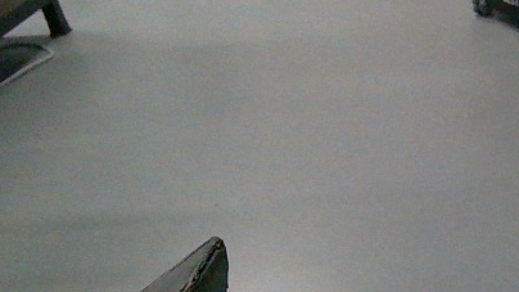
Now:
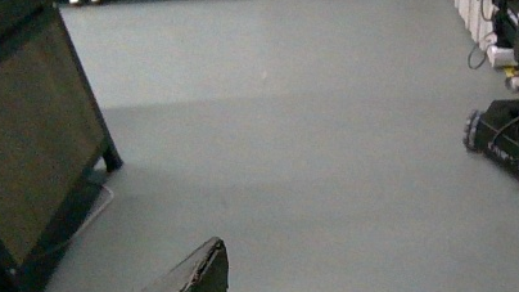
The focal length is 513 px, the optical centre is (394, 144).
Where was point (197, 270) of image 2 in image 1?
on the gripper
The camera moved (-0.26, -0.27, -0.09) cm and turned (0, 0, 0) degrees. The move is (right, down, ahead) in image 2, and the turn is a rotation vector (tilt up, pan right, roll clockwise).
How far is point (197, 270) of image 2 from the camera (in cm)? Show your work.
Same point in image 1: it moves with the camera, so can't triangulate
Depth by eye ≈ 8.7 cm
